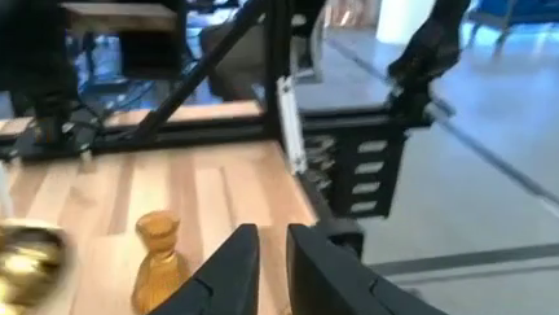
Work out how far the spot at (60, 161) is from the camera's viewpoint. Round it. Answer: 70 cm
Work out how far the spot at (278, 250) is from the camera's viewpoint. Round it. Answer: 51 cm
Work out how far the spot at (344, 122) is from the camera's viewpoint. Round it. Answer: 82 cm
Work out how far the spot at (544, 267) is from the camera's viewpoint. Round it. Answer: 193 cm
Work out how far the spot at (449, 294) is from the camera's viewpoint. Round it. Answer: 176 cm
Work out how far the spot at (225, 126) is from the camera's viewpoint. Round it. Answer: 79 cm
